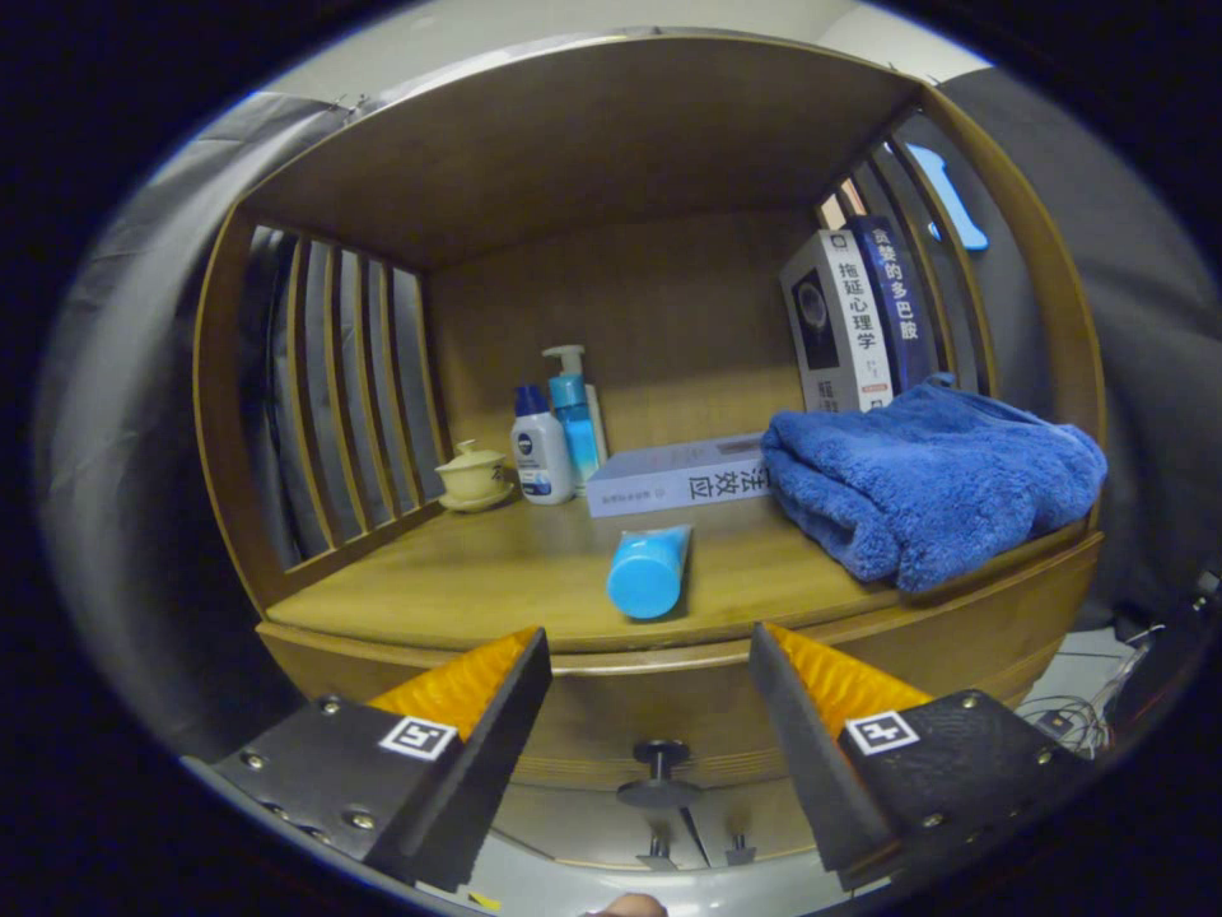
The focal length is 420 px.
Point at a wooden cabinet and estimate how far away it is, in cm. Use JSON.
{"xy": [978, 623], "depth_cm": 13.8}
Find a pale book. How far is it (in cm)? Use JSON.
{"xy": [679, 476], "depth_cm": 33.4}
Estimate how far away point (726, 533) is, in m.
0.262
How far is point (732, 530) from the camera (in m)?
0.265
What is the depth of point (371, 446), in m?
0.359
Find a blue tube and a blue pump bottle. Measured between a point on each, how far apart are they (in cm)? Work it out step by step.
Blue tube: at (648, 569), depth ~ 16.6 cm
Blue pump bottle: at (573, 414), depth ~ 42.2 cm
Offset across the image ~ 14.3 cm
Depth offset = 42.2 - 16.6 = 25.6 cm
Distance = sqrt(offset across the image**2 + depth offset**2) = sqrt(14.3**2 + 25.6**2) = 29.3 cm
